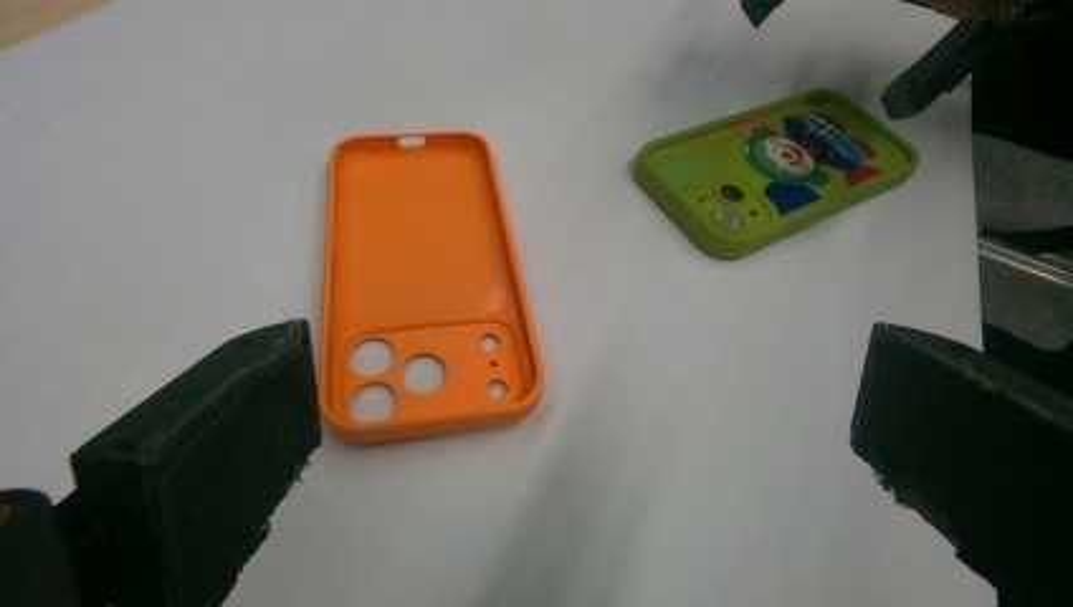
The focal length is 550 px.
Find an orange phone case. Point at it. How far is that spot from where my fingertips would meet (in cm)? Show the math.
Where the fingertips would meet: at (583, 340), depth: about 11.4 cm
Orange phone case: at (421, 284), depth: about 22.5 cm
Forward = object depth - fingertip depth = 22.5 - 11.4 = 11.1 cm
Right of the fingertips: about -5.7 cm
Down from the fingertips: about -1.5 cm
Total distance = sqrt(forward^2 + right^2 + down^2) = sqrt(11.1^2 + (-5.7)^2 + (-1.5)^2) = 12.6 cm
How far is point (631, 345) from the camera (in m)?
0.221
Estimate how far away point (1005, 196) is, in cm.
136.2
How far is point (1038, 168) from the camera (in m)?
1.453
